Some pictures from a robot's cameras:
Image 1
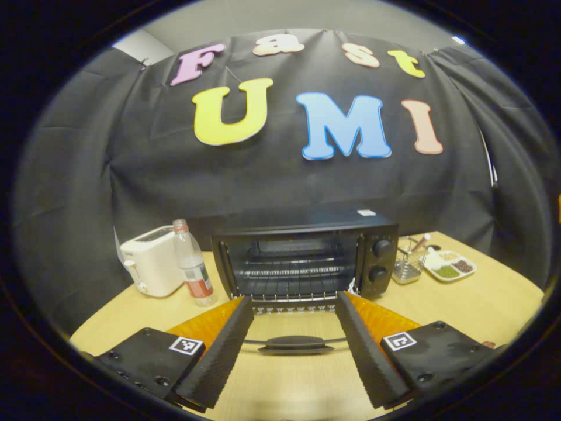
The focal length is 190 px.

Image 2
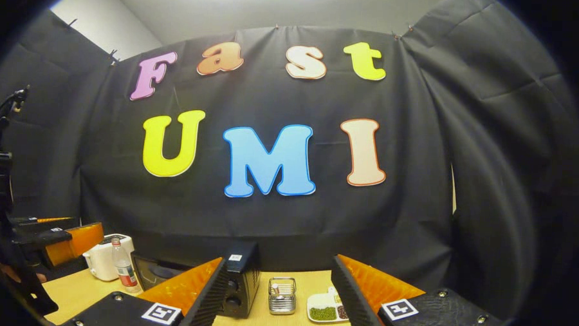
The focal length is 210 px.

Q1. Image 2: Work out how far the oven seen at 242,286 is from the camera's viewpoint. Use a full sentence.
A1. From where the picture was taken, the oven seen at 242,286 is about 38.8 centimetres away.

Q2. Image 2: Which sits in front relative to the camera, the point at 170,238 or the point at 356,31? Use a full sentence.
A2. Of the point at 170,238 and the point at 356,31, nearest the camera position is the point at 170,238.

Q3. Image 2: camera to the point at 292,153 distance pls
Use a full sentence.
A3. The distance between the lens and the point at 292,153 is 76.2 centimetres.

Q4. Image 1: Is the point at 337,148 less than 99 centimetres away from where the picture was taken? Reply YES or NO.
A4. YES

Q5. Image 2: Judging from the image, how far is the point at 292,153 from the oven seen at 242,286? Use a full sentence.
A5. The point at 292,153 and the oven seen at 242,286 sit about 53.5 centimetres from each other.

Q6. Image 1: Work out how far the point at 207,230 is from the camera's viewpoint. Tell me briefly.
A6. The scene depth at the point at 207,230 is 70.5 centimetres.

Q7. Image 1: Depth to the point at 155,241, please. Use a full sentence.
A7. The camera is separated from the point at 155,241 by 41.0 centimetres.

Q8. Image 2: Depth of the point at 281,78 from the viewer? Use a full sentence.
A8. From where the picture was taken, the point at 281,78 is about 82.4 centimetres away.

